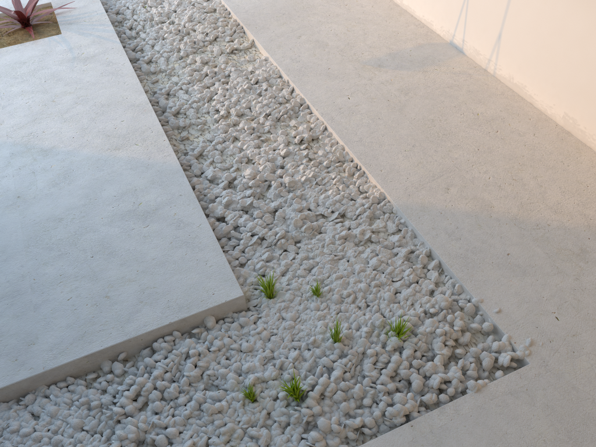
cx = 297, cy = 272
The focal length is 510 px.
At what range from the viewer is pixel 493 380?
1873 millimetres

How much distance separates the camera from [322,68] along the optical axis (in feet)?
10.4

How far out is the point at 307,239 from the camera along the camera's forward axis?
2319 mm

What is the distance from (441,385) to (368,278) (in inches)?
21.4

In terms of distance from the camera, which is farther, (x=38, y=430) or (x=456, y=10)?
(x=456, y=10)

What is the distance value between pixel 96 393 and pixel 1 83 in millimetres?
2259

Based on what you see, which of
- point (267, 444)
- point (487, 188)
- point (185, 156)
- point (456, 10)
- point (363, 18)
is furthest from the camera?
point (363, 18)

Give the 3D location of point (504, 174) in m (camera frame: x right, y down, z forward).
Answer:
(1.00, -0.47, 2.49)

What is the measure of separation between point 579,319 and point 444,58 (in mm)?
1940

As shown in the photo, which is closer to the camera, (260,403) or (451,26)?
(260,403)

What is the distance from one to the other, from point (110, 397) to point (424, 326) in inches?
47.1

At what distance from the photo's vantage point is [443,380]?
6.05ft

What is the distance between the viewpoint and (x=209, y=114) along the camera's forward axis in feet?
9.82

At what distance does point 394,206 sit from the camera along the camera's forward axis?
2403mm

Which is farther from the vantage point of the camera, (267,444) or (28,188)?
(28,188)

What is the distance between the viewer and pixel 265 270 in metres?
2.20

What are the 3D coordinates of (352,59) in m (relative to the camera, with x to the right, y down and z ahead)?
(0.34, -1.33, 3.21)

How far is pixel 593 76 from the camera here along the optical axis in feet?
7.98

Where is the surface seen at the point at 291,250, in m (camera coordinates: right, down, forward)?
(-0.03, -0.10, 2.27)

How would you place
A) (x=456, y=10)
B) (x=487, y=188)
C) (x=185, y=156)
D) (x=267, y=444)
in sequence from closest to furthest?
1. (x=267, y=444)
2. (x=487, y=188)
3. (x=185, y=156)
4. (x=456, y=10)

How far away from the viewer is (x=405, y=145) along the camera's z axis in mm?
2658

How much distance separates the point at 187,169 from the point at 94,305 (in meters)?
0.97

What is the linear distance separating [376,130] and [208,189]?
3.15 feet
